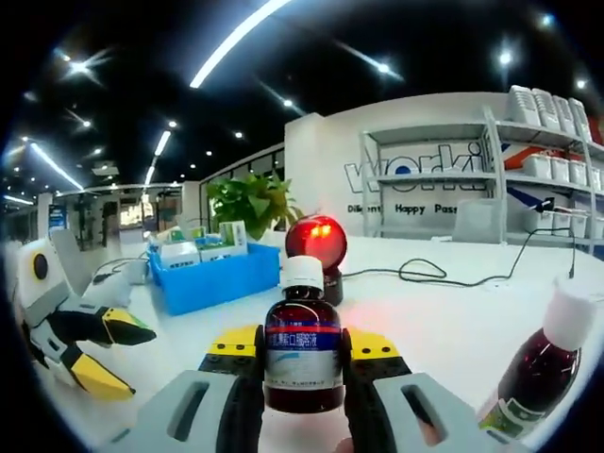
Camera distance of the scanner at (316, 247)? 27.5cm
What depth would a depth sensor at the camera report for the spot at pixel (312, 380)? 7.7cm
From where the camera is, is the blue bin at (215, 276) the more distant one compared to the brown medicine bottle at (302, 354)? yes
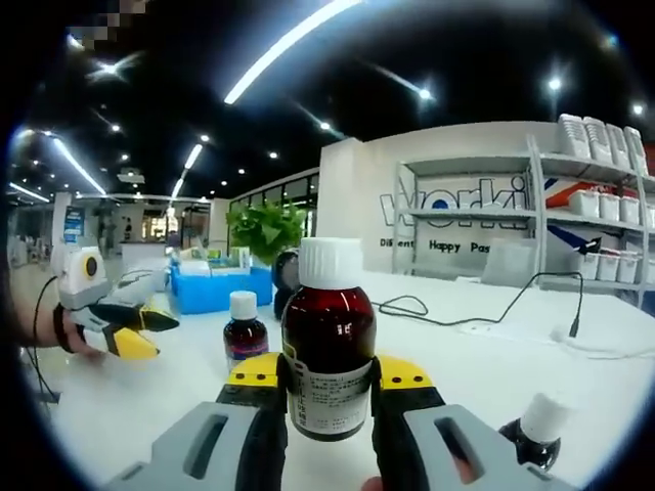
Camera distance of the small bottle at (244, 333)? 18.5cm
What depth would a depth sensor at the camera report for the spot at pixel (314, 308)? 8.8cm
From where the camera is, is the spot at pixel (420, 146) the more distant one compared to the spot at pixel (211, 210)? no
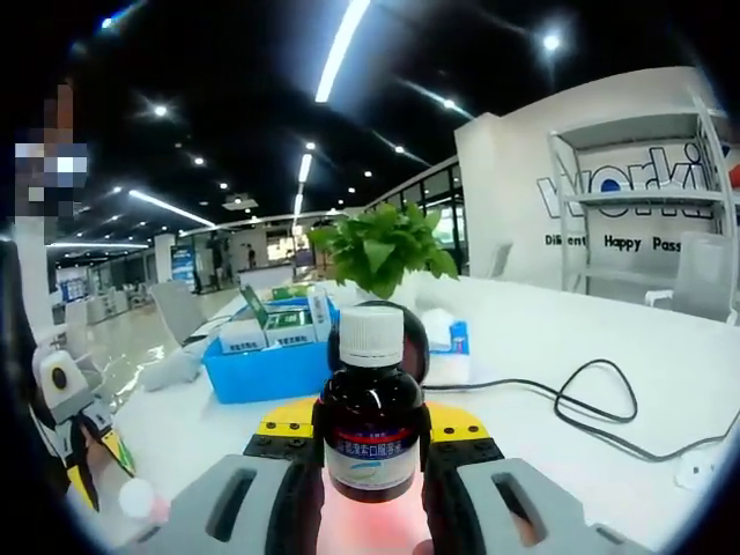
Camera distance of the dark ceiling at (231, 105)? 191.9cm
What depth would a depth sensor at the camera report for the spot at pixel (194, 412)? 23.4cm
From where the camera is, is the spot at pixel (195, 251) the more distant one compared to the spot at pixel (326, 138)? yes
